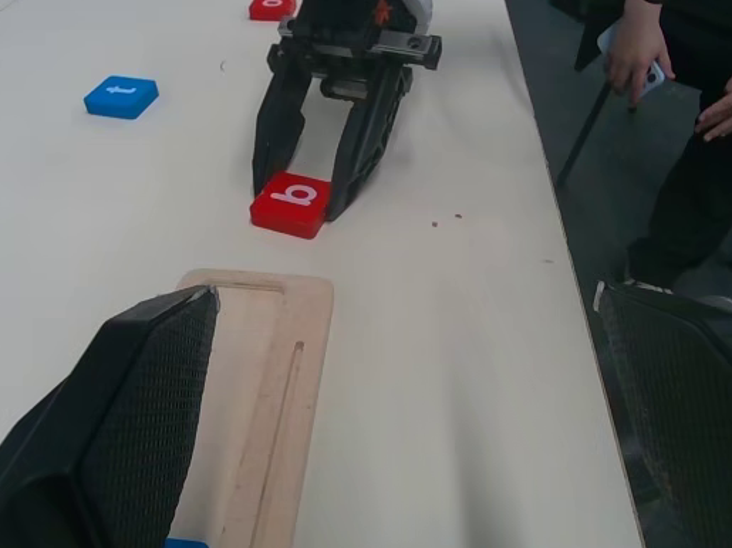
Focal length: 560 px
Operator: Tell me which of the surface at (367, 112) and the surface at (218, 439) is more distant from the lens.
Robot: the surface at (367, 112)
Operator: Which is at a greater distance from the camera, the surface at (532, 476) or the surface at (223, 251)?
Robot: the surface at (223, 251)
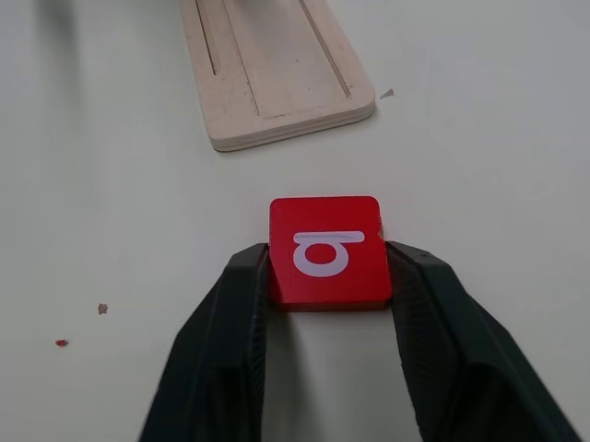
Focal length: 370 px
Operator: Tell me which of the surface at (170, 362) and the surface at (85, 82) is more distant from the lens.
Robot: the surface at (85, 82)
Operator: Which is at a greater distance from the camera, the surface at (339, 241) or the surface at (242, 80)?
Robot: the surface at (242, 80)
